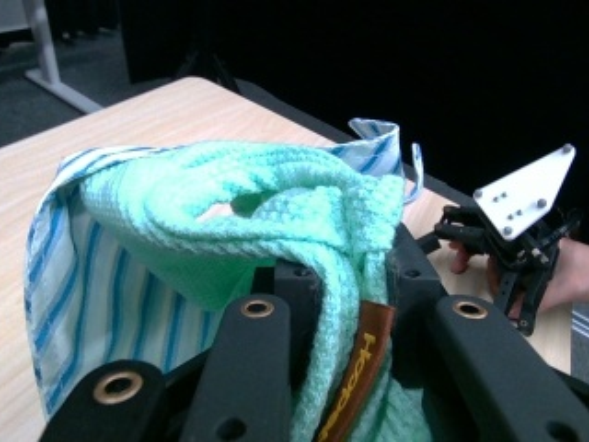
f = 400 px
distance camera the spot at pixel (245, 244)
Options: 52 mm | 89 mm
89 mm
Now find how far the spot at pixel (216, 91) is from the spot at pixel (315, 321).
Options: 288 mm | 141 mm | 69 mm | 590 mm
590 mm
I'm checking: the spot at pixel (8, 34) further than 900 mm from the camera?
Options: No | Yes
Yes
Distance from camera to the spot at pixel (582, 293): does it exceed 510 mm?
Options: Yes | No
No
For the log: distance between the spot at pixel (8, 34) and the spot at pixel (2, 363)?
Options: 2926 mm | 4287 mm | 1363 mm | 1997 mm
1997 mm
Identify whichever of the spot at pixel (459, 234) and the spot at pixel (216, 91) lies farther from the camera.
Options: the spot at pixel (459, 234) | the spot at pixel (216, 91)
the spot at pixel (216, 91)
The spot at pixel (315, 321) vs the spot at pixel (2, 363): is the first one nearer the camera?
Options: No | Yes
Yes
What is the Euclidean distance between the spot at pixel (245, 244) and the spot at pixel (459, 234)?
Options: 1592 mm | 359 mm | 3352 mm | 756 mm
359 mm
